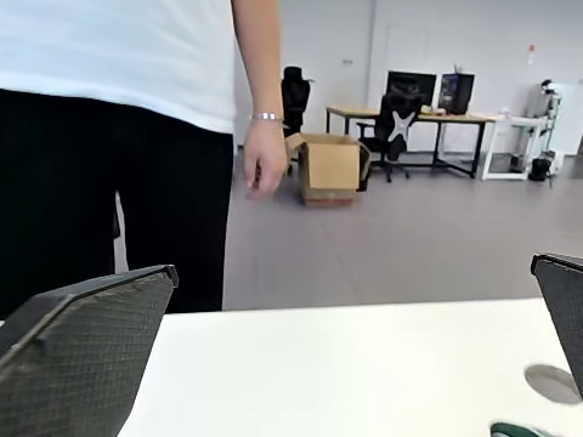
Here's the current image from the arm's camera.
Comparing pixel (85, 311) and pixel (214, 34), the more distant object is pixel (214, 34).
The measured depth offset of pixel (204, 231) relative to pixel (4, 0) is 22.1 centimeters.
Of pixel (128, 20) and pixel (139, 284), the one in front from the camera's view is pixel (139, 284).
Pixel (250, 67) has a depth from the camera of 72.3 centimeters.
